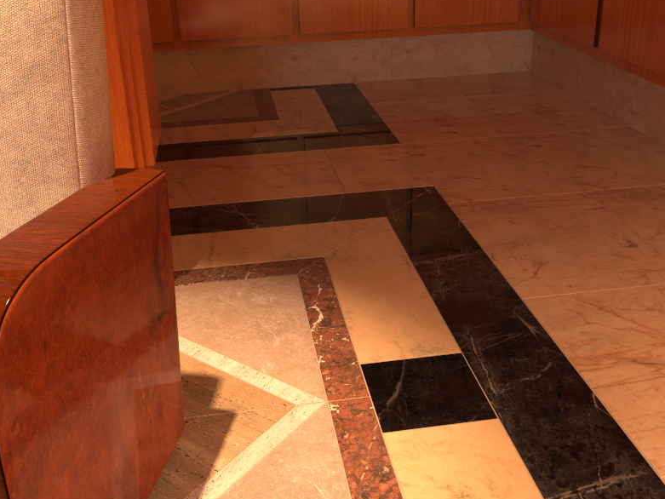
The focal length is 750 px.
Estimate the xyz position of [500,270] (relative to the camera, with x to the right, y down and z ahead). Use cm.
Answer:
(48, 6, 216)

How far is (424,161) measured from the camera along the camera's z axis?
2.98 meters

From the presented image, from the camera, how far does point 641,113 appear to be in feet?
10.5

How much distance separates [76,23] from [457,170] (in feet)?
6.32

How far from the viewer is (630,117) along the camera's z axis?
3304 millimetres

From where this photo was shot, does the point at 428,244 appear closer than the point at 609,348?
No

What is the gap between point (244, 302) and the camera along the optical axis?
2031 mm

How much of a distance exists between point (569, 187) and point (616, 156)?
0.42m

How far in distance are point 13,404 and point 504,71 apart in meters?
3.82

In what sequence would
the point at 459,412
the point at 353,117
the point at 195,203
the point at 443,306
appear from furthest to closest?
the point at 353,117
the point at 195,203
the point at 443,306
the point at 459,412

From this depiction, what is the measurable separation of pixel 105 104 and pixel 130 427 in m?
0.54

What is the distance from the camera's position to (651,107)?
3.13 m

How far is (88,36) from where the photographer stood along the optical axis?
46.9 inches

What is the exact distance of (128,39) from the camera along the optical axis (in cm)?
178

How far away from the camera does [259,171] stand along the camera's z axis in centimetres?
292

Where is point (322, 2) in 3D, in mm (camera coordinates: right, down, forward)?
(-54, -1303, 3889)

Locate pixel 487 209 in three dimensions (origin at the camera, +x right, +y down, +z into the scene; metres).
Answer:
(0.52, -0.13, 2.54)

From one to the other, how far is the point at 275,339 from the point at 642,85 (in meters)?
2.16

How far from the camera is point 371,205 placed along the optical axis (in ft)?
8.52

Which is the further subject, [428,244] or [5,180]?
[428,244]

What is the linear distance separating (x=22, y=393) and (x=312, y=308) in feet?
3.65

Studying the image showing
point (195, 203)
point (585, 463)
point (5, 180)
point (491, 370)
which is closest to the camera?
point (5, 180)
